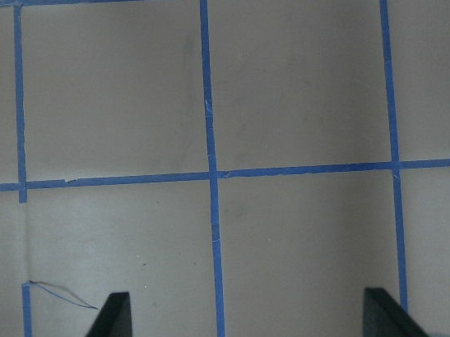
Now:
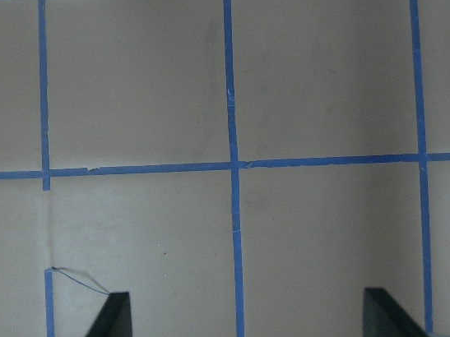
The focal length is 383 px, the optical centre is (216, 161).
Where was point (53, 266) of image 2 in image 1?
[30, 280]
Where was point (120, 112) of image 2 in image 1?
[98, 123]
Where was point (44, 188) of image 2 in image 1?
[21, 201]
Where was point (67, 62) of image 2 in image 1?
[44, 74]
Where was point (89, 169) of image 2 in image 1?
[67, 181]
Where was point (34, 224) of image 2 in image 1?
[11, 238]
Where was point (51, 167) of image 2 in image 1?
[28, 179]
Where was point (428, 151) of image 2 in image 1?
[400, 159]
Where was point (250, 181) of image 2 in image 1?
[229, 190]
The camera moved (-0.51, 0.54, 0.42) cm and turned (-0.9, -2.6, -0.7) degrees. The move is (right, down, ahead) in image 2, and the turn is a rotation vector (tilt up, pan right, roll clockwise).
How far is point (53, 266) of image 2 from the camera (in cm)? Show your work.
Same point in image 1: (30, 280)
Lens distortion: small
Without the rotation = (30, 280) rotated by (0.9, 2.6, 0.7) degrees = (50, 269)
Parallax in x = 50 - 53 = -3 px, too small to triangulate
Depth ~ 49.9 cm
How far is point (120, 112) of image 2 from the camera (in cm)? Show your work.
Same point in image 1: (98, 123)
Lens distortion: small
Without the rotation = (98, 123) rotated by (0.9, 2.6, 0.7) degrees = (117, 116)
Parallax in y = 116 - 112 = 4 px, too small to triangulate
Depth ~ 49.7 cm
